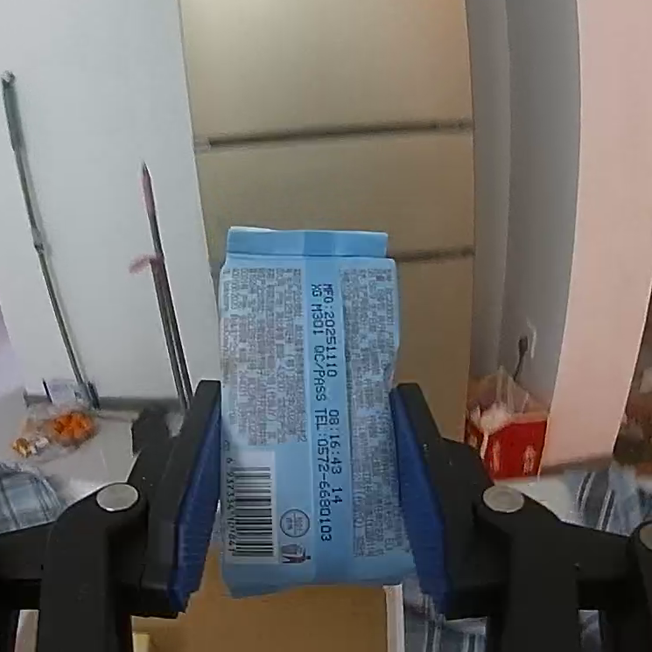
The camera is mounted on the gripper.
(1) i want the tall gold refrigerator at (322, 50) where the light blue tissue pack at (307, 402) is. how far left/right, up/down and forward/back in camera terms?
Solution: left 3.6 cm, down 39.7 cm, back 79.9 cm
(2) Estimate the width of the light blue tissue pack at (307, 402): is it above 1 cm? Answer yes or no.
Solution: yes
